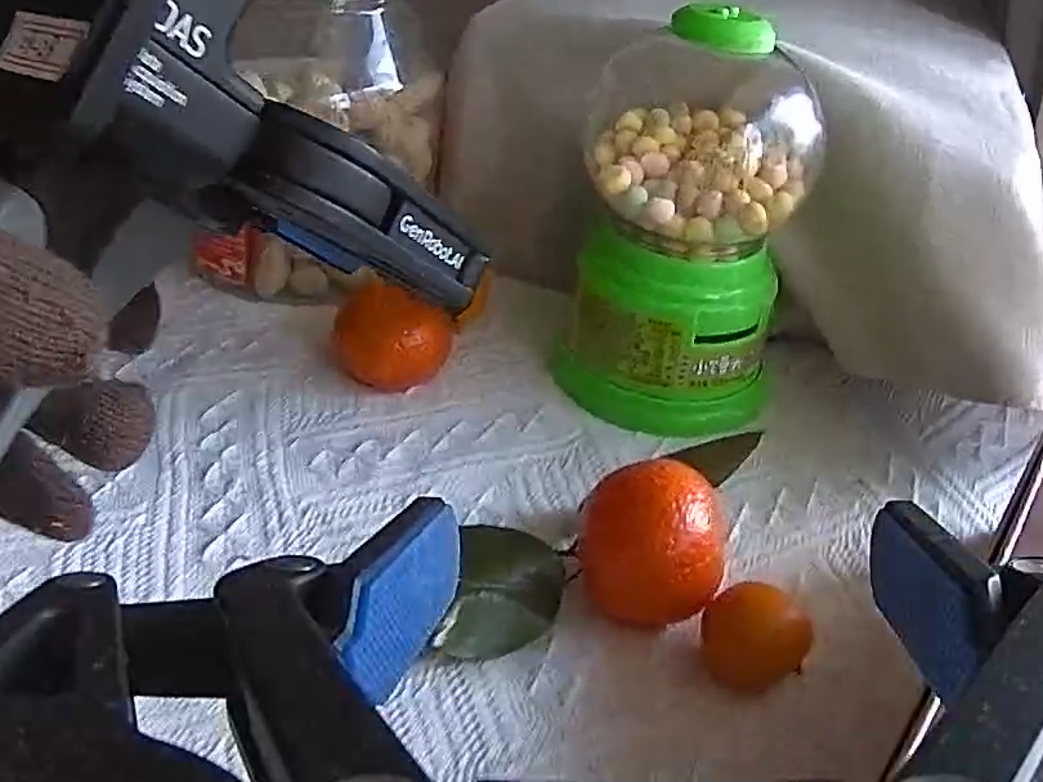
Question: Before I do anything, I need to know how wide the tangerine near (652, 528) is. Report lengths in centimetres.
Answer: About 3.9 centimeters.

Question: Teleop here, how wide is the small smooth orange near (752, 628) so I can set the jaws, in centimetres?
Answer: About 3.0 centimeters.

Question: How distant is the tangerine near (652, 528) from the small smooth orange near (752, 628), in centimetres?
Answer: About 3.7 centimeters.

